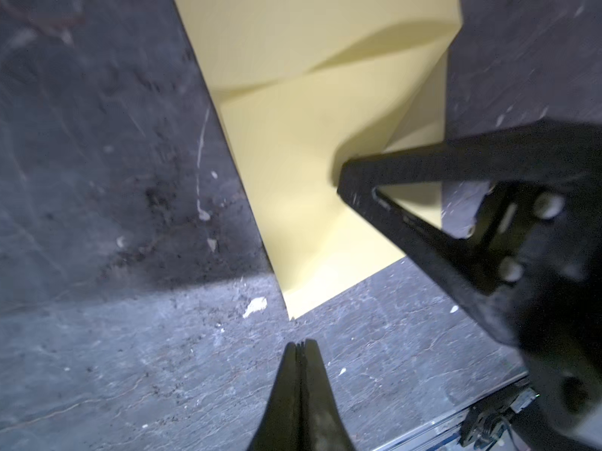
**Estimate depth: point (x=227, y=396). [cm] Roughly is fine. Spell it out.**
fourteen centimetres

**Work out how far point (x=264, y=102) is from the camera's viewpoint. [cm] Roughly is fine. Spell it out.**
nine centimetres

**Is point (x=303, y=297) more remote from the camera than point (x=25, y=181)?**
yes

